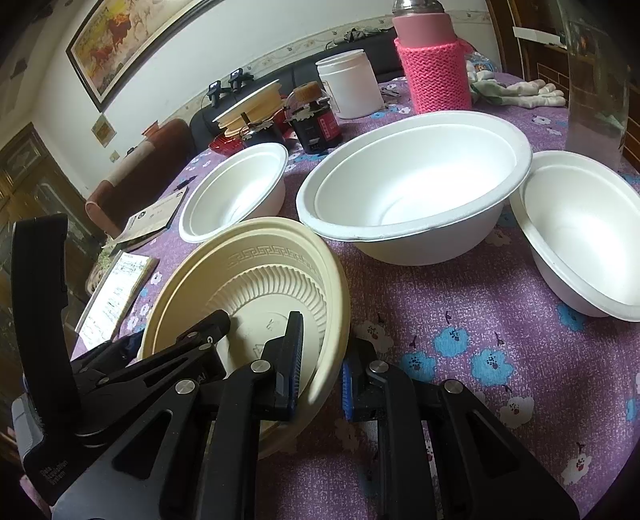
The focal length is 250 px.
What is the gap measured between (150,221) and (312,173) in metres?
0.398

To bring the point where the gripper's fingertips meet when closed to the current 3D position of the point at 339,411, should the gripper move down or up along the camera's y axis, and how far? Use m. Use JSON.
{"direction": "down", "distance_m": 0.040}

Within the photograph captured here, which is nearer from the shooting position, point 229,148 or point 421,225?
point 421,225

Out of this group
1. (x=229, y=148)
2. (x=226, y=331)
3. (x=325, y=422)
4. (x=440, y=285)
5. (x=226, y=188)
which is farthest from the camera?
(x=229, y=148)

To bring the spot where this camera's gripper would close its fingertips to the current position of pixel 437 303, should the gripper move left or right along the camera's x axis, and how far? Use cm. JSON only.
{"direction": "right", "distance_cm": 6.7}

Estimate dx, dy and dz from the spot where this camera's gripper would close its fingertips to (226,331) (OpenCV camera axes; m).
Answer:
(-0.065, 0.013, 0.032)

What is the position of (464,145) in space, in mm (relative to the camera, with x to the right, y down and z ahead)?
(109, -86, 143)

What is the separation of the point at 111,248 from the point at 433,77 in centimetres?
61.1

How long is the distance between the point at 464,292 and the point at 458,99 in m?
0.223

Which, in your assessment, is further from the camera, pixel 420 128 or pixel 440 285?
pixel 420 128

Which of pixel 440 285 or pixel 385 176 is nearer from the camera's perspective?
pixel 440 285

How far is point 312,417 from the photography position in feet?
0.243

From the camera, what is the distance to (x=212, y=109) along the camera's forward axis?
1.237m

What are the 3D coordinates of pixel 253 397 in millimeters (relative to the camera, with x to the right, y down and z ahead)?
(-19, 40, 63)

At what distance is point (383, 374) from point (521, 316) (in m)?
0.094

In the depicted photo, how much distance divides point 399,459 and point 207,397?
0.059 m

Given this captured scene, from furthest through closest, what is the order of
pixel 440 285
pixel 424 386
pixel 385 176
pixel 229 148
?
pixel 229 148 → pixel 385 176 → pixel 440 285 → pixel 424 386

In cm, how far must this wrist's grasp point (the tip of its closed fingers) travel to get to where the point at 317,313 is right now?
1.4

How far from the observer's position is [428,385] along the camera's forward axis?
0.069 meters

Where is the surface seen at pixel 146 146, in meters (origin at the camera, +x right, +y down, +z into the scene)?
(-1.083, -0.733, 1.160)

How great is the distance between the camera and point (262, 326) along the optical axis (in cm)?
16.0

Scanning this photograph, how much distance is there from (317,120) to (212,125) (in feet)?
4.552

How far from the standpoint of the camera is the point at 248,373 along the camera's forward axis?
7.2 centimetres

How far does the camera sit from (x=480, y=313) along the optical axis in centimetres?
11.1

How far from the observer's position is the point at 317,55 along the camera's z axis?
1.032 meters

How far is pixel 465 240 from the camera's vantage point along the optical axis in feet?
0.318

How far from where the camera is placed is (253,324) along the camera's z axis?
163 millimetres
